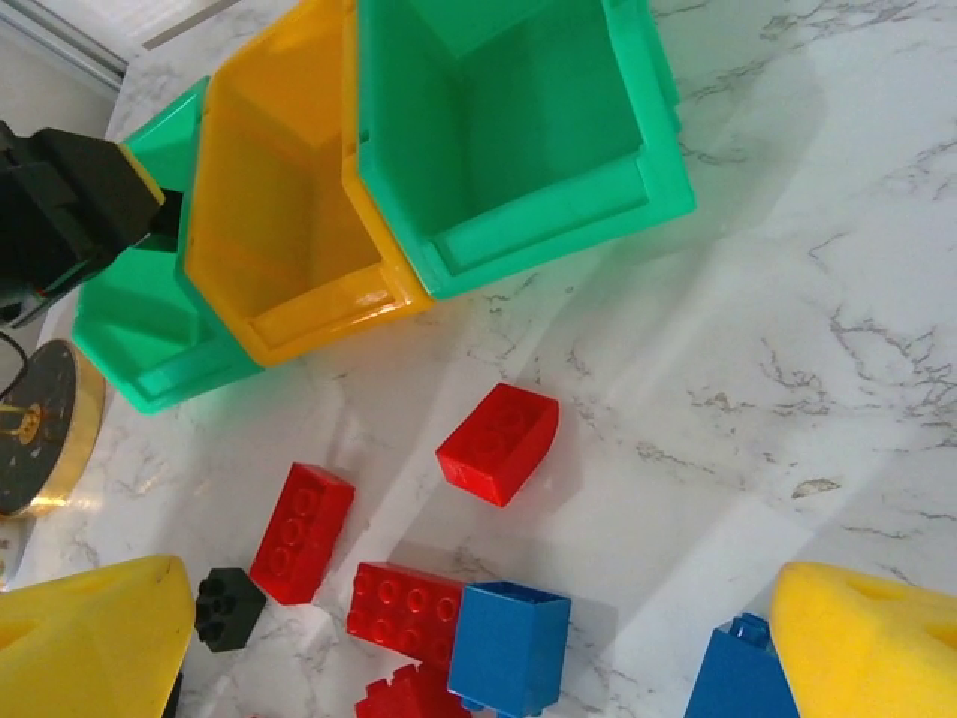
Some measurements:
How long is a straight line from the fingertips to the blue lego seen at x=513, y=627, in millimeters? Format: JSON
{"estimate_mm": 131}
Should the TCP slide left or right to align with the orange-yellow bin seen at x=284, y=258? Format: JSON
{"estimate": "left"}
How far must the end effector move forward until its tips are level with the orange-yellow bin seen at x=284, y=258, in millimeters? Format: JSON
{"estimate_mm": 279}
